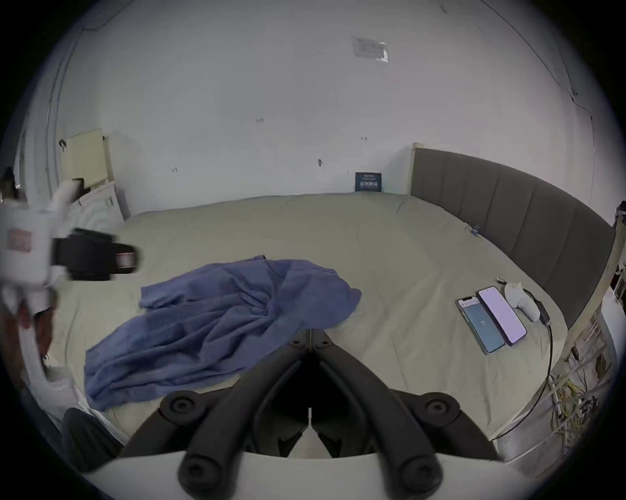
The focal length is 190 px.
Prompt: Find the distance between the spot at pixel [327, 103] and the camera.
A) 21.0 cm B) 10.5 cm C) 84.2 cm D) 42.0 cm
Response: C

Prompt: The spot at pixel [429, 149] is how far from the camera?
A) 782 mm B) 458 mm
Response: A

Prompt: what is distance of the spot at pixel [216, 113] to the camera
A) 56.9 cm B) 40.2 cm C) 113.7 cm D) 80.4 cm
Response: D

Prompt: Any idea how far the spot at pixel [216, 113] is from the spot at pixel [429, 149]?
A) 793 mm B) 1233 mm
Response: B

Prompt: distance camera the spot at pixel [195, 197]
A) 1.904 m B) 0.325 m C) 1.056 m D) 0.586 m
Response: C

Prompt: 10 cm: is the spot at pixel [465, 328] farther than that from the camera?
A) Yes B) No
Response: A

